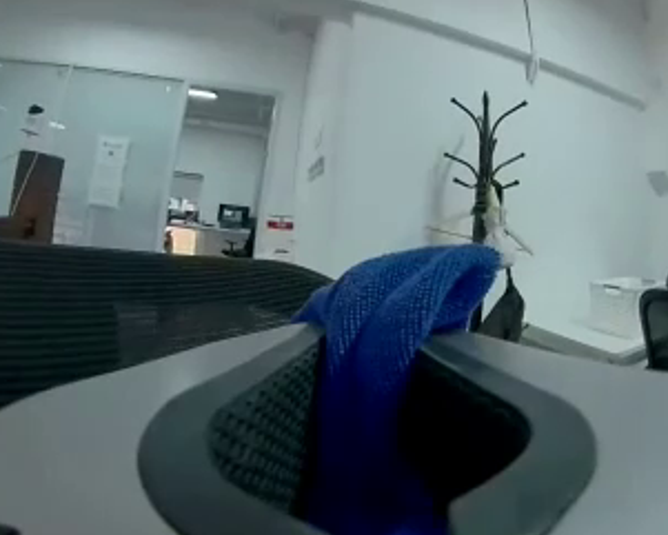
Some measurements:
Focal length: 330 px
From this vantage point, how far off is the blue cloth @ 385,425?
4 inches

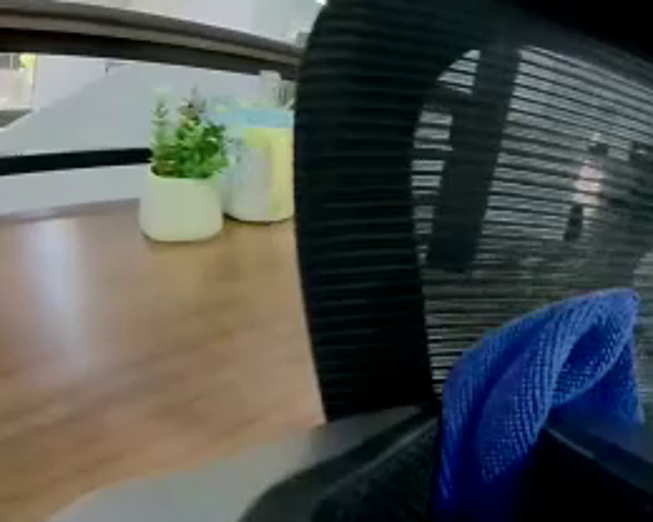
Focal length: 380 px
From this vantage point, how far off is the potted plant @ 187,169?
19 inches

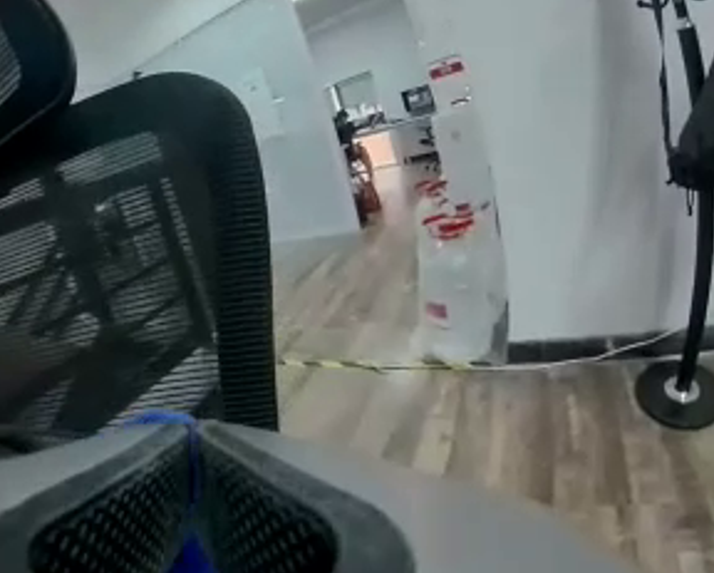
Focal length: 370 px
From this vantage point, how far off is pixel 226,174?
8 inches

